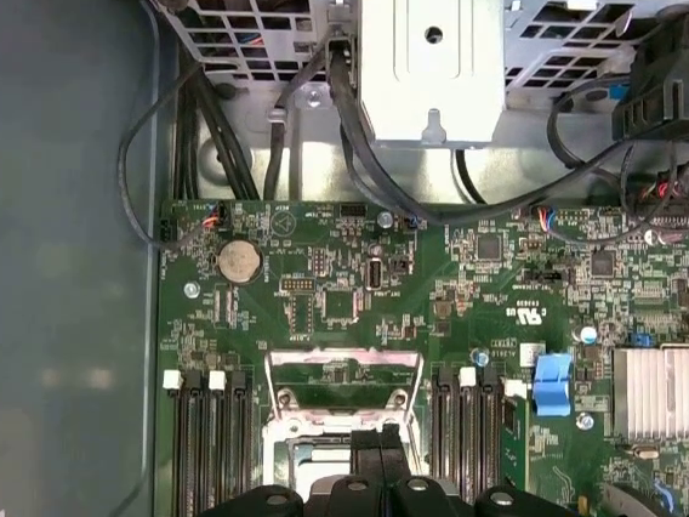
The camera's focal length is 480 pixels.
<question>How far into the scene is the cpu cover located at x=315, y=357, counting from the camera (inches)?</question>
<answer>9.3 in</answer>
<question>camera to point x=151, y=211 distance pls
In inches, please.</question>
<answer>9.0 in</answer>
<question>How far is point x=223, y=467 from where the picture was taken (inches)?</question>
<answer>9.1 in</answer>
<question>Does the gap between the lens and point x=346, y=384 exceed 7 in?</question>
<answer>yep</answer>
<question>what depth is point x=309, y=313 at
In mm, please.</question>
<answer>237 mm</answer>
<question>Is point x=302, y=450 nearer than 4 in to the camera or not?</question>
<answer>nope</answer>
